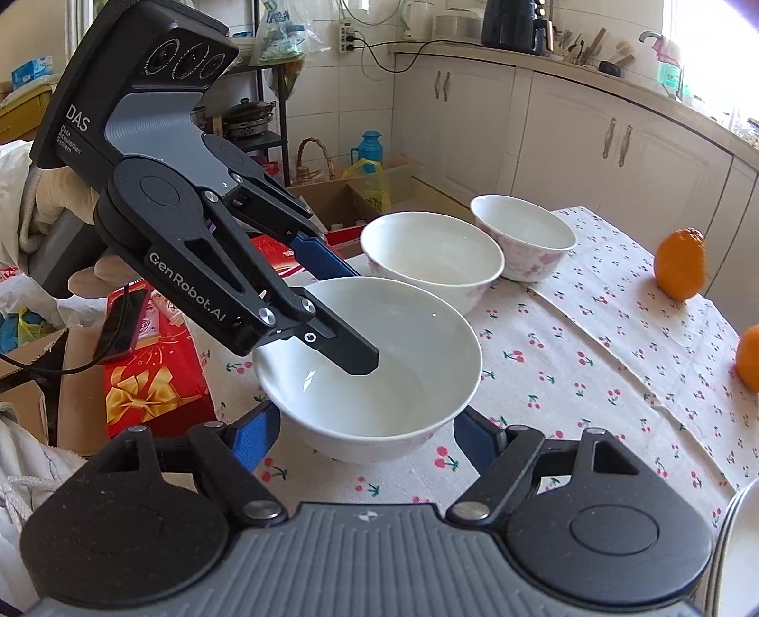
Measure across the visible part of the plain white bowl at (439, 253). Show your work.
Real size ≈ 11.1 cm
Opposite edges: (368, 224), (492, 281)
Size in pixels = √((492 − 368)² + (281 − 224)²) = 136 px
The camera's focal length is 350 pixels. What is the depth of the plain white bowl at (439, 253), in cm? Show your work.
Depth = focal length × real size / size in pixels = 350 × 11.1 / 136 = 28.6 cm
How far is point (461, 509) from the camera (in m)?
0.055
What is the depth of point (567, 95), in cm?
84.9
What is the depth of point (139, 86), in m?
0.092
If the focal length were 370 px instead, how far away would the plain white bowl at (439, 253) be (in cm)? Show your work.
Depth = focal length × real size / size in pixels = 370 × 11.1 / 136 = 30.2 cm
